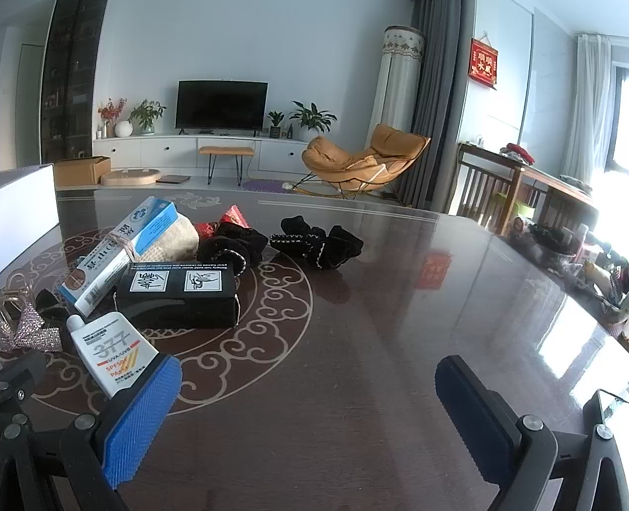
The spot at pixel (67, 211) is how far from the camera (mm)? Number only. 422
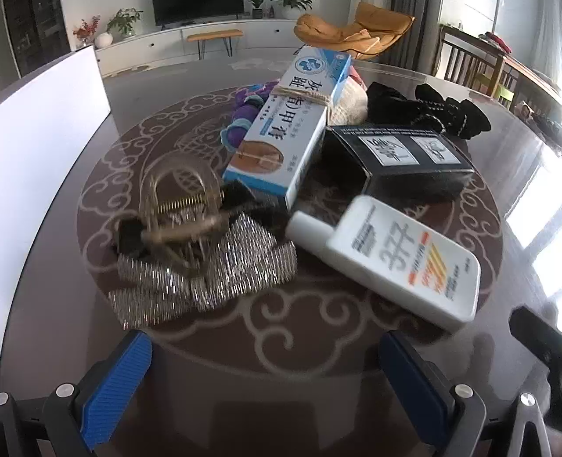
The spot at pixel (362, 53) is how far from the camera (mm)? Number only. 1537
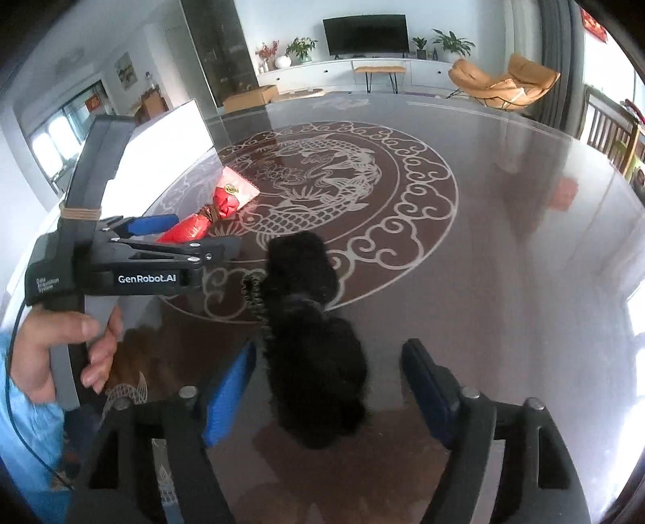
The spot at pixel (197, 414) is how far from the camera (mm)? Number only. 63
